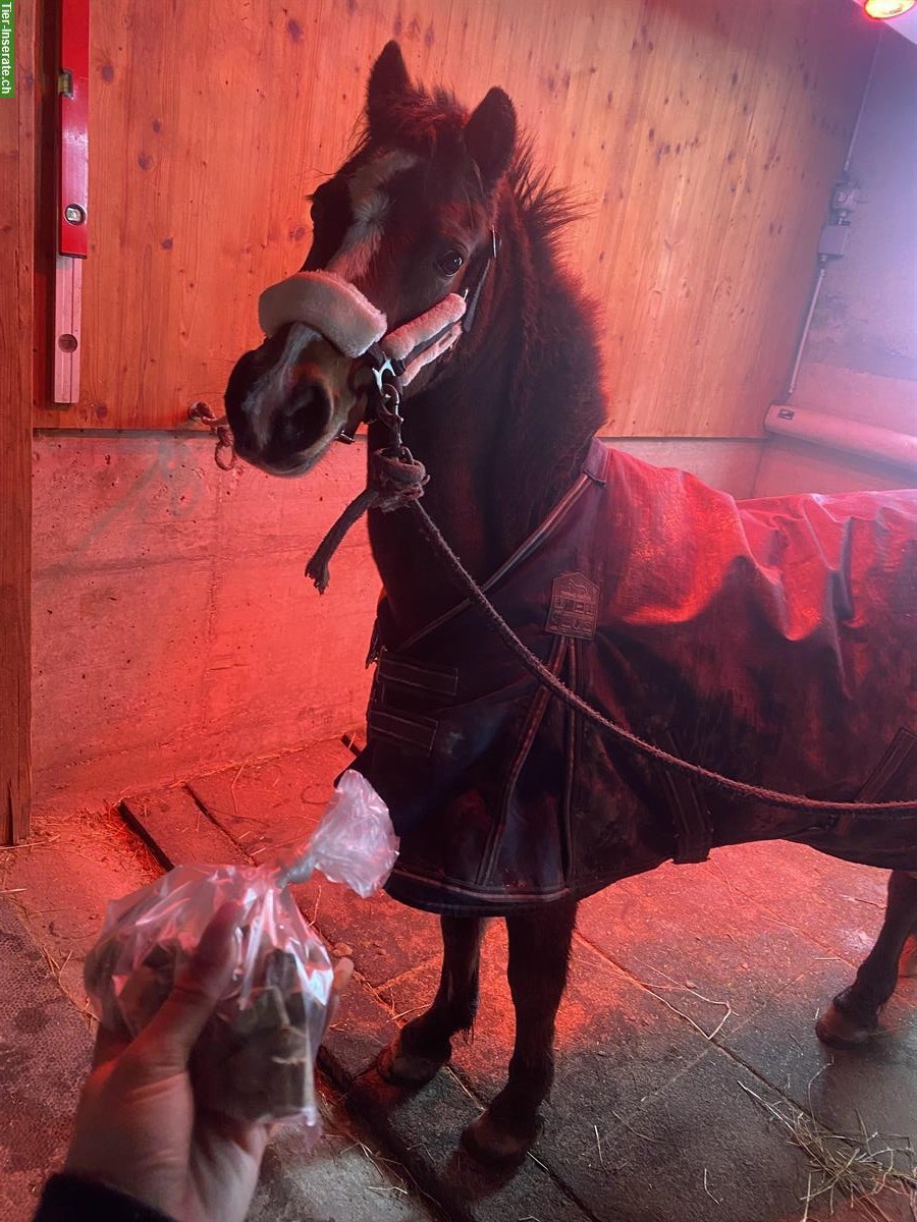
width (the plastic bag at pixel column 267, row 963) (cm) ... 12
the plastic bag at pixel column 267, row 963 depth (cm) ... 53
